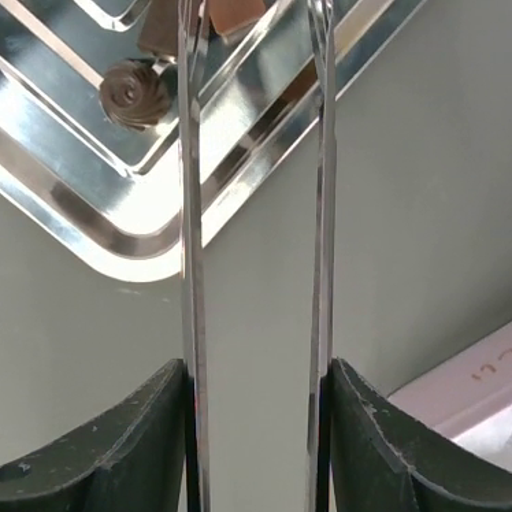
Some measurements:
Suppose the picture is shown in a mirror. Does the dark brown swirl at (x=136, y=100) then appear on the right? Yes
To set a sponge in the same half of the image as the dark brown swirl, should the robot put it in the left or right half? Left
